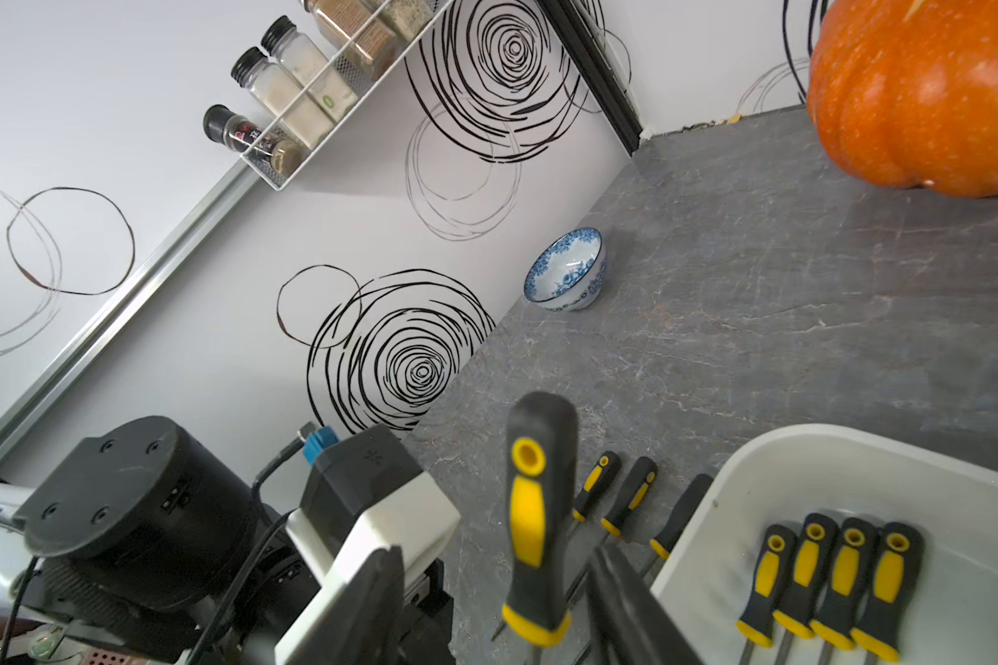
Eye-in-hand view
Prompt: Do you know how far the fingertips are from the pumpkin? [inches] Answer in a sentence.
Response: Distance from the claw tips to the pumpkin is estimated at 13.9 inches.

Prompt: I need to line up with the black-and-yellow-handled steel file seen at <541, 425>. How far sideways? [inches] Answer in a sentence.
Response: The lateral offset of the black-and-yellow-handled steel file seen at <541, 425> from the gripper fingertips is 0.4 inches to the right.

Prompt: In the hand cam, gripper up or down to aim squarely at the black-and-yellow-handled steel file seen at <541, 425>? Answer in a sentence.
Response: In my own camera frame, to point at the black-and-yellow-handled steel file seen at <541, 425> I have to go up.

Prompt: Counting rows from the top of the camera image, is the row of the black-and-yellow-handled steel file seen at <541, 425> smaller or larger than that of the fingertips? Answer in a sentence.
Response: The row number is smaller for the black-and-yellow-handled steel file seen at <541, 425>.

